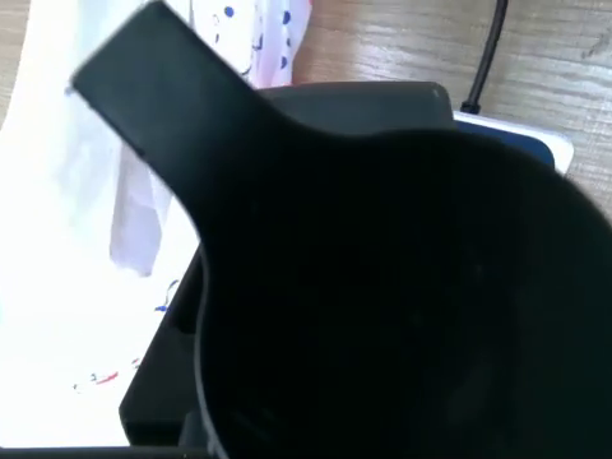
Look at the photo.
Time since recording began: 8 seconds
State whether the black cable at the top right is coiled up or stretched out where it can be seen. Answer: The visible part of the cable is stretched out.
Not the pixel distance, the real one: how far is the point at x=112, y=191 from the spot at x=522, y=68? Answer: Somewhere around 292 mm.
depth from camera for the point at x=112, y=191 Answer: Roughly 326 mm from the viewpoint.
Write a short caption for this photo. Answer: Dark object close up over a wooden surface
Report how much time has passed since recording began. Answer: 8 seconds have passed since recording began.
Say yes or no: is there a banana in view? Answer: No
